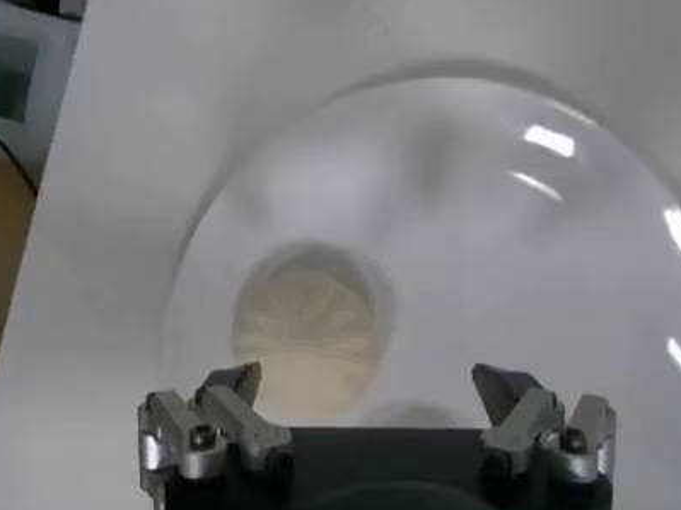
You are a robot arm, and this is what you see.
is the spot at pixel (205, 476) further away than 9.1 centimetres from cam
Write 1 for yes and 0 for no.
1
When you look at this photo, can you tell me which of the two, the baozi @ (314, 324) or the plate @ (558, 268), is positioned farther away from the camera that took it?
the plate
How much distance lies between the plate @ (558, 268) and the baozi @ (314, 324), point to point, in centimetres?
15.2 centimetres
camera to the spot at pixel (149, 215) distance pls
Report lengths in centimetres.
32.8 centimetres
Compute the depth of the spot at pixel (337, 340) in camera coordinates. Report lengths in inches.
11.1 inches
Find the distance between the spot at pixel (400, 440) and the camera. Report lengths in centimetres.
16.5 centimetres
